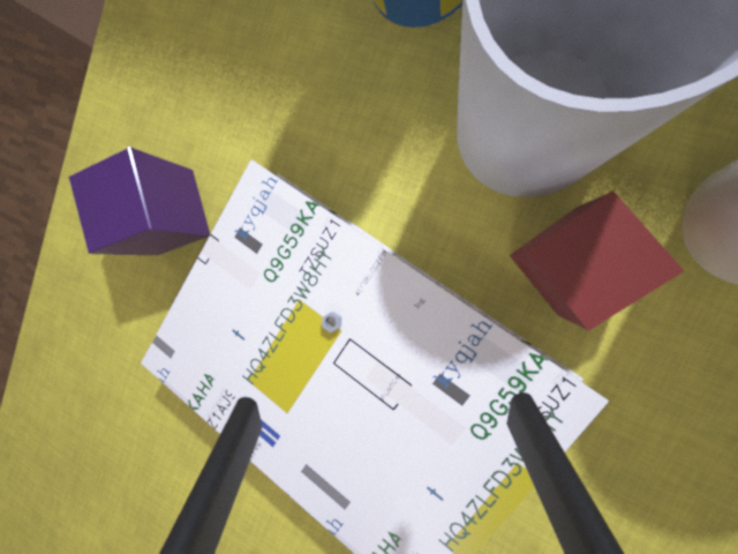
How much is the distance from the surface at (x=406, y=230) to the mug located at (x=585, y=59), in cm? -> 12.7 centimeters
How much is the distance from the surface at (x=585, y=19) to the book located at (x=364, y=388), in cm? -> 20.8 centimeters
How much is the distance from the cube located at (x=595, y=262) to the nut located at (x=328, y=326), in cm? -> 13.1 centimeters
